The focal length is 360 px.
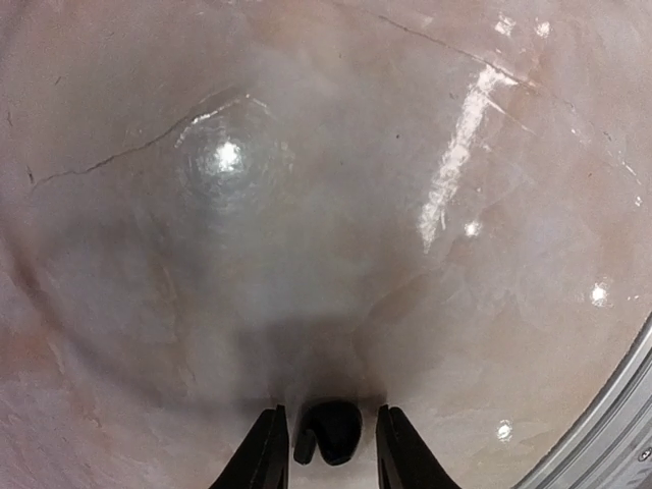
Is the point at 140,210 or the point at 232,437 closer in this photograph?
the point at 140,210

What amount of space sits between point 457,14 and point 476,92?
1.8 centimetres

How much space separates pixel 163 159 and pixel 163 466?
0.12 meters

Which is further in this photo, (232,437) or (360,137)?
(232,437)

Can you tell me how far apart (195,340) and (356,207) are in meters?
0.06

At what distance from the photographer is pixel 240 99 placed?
0.07 meters

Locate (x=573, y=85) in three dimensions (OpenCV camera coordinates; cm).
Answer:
(5.9, -3.9, 6.7)

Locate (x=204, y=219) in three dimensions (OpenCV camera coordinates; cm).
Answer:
(-2.8, -0.6, 7.9)

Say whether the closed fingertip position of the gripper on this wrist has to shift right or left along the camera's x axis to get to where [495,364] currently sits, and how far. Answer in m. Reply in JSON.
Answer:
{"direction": "right", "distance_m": 0.048}

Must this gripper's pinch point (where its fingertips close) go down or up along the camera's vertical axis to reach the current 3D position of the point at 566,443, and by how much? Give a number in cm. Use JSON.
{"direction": "down", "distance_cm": 3.2}

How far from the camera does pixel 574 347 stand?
0.305ft

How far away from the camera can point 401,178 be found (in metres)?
0.08

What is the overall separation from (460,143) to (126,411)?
0.423 feet

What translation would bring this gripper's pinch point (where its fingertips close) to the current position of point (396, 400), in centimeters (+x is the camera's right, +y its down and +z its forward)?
(1.9, -0.5, 0.3)

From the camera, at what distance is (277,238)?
80 mm

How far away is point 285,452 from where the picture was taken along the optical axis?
90 millimetres

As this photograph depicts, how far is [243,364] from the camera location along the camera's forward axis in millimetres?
92

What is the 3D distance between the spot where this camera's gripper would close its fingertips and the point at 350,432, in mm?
6

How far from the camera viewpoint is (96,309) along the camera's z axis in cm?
8.7

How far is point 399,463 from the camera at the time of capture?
6.9 centimetres

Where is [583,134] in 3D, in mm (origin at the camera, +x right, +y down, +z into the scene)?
(64, -28, 71)

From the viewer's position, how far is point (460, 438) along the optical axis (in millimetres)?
105

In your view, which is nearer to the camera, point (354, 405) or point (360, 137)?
point (360, 137)
